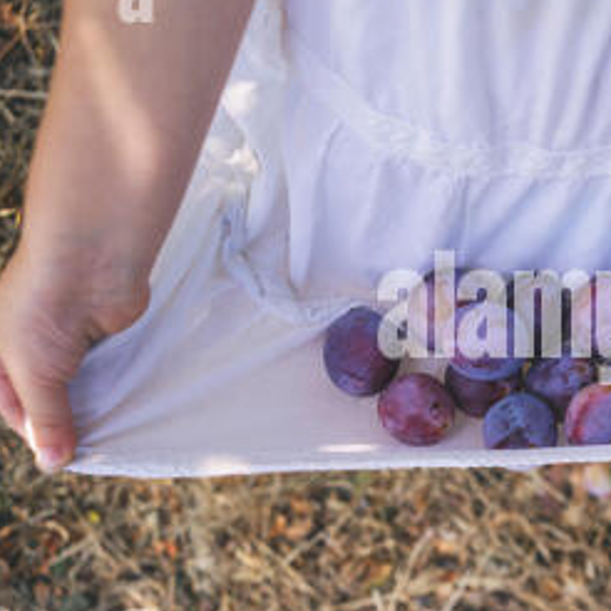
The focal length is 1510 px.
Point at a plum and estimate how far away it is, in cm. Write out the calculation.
Pixel: (356, 353)
Edge pixels: (351, 309), (366, 396)
Apparent size = √((366 − 351)² + (396 − 309)²) = 88 px
Real size ≈ 4.2 cm
Distance from the camera = focal length × real size ÷ apparent size = 1510 × 4.2 ÷ 88 = 72.1 cm
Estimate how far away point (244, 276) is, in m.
0.724
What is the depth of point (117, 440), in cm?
67.8
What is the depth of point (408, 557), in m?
0.951
